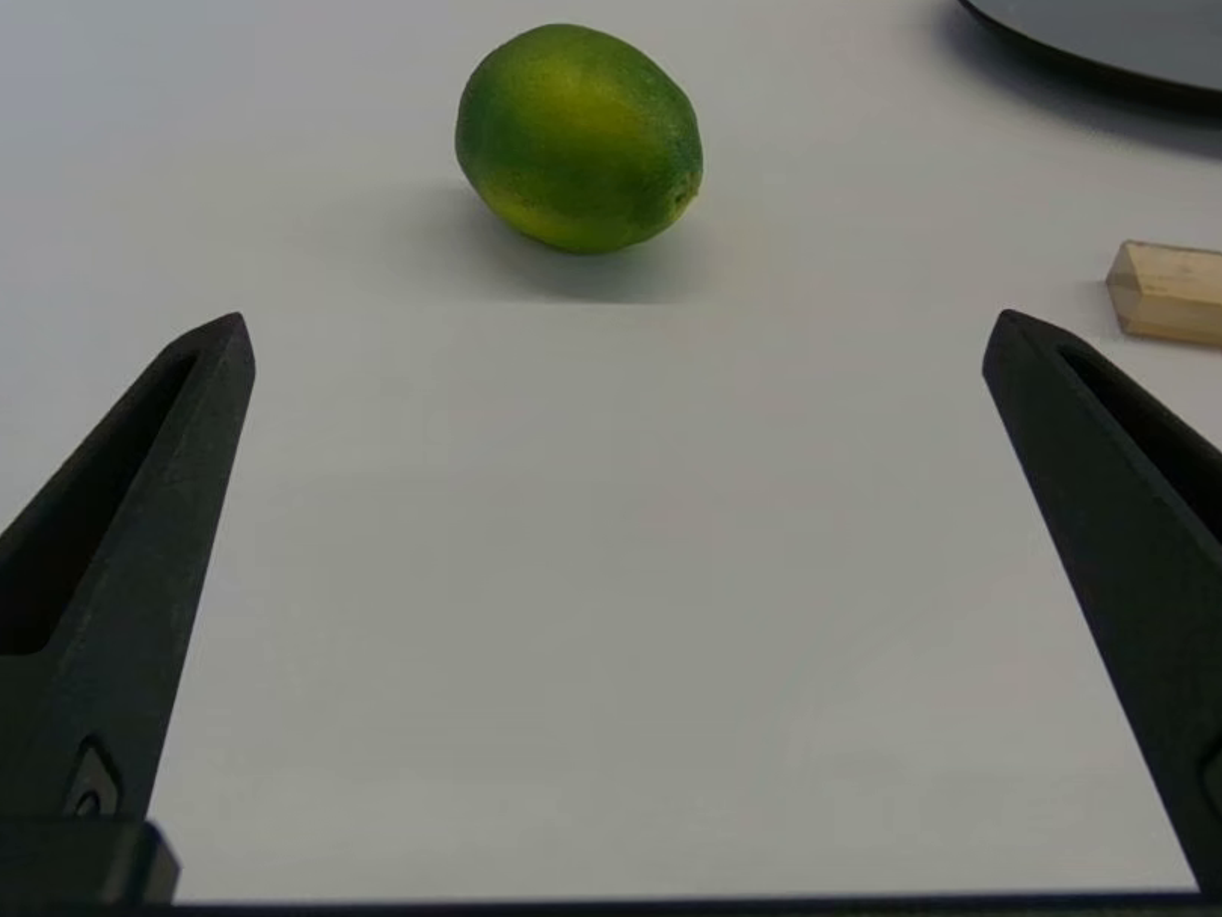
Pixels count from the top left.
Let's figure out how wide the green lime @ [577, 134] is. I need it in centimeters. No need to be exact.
8 cm.

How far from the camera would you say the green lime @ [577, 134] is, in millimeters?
282 mm.

